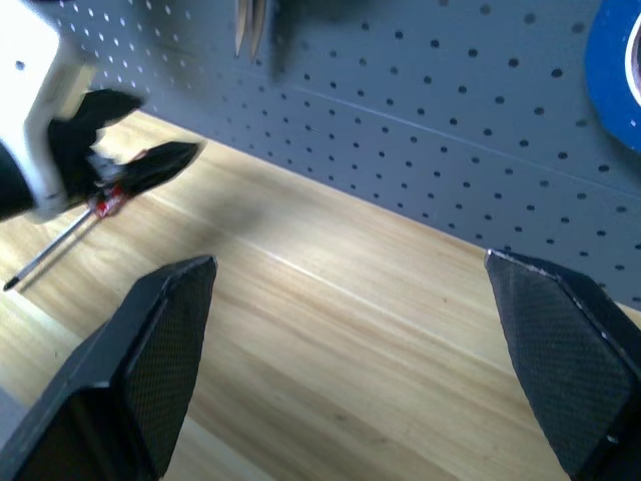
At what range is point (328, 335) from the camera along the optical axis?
0.286 meters

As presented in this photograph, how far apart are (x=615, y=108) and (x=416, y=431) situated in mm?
218

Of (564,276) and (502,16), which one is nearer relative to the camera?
(564,276)

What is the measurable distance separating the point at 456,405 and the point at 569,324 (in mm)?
207

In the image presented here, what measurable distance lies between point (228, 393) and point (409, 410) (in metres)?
0.118

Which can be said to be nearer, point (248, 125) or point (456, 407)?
point (456, 407)

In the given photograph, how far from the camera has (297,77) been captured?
332mm

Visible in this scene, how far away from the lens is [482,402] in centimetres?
25.2

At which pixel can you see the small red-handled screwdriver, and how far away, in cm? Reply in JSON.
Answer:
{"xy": [60, 232], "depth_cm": 35.4}

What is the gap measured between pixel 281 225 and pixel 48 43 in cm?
21.7

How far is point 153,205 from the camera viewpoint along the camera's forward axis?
0.379 meters

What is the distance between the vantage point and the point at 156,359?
2.64 inches

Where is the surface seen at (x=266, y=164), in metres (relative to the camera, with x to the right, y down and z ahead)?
(-0.050, -0.079, 0.415)

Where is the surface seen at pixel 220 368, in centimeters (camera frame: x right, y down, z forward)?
(-6.5, 8.9, 27.3)

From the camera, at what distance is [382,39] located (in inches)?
10.57

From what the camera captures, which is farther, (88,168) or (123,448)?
(88,168)

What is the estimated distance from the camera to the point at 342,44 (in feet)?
0.942

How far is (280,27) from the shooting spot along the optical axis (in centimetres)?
30.4
